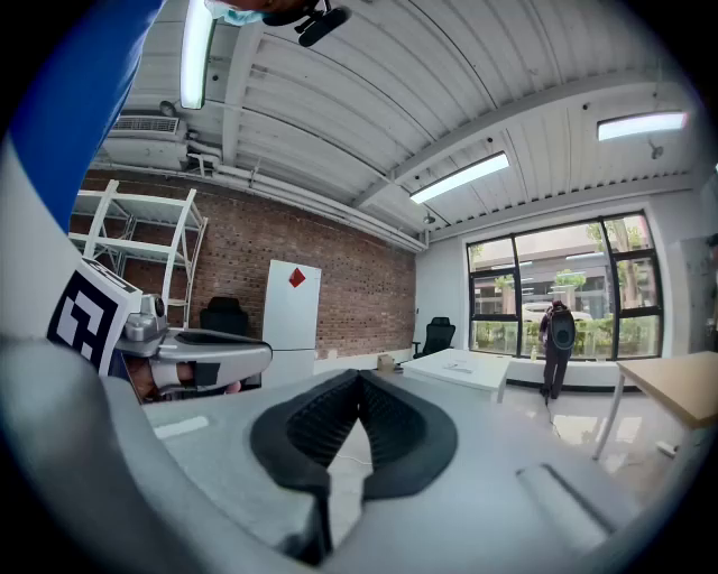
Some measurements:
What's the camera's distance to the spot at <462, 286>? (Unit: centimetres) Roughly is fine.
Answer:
I'd say 296 cm.
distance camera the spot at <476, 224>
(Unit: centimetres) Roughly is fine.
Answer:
The depth is 270 cm.
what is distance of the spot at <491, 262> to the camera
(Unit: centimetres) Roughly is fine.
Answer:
Looks like 276 cm.
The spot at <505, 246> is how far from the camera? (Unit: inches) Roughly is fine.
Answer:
Looks like 101 in.
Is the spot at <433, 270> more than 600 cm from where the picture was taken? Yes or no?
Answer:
no
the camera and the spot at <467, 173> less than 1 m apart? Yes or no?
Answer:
no
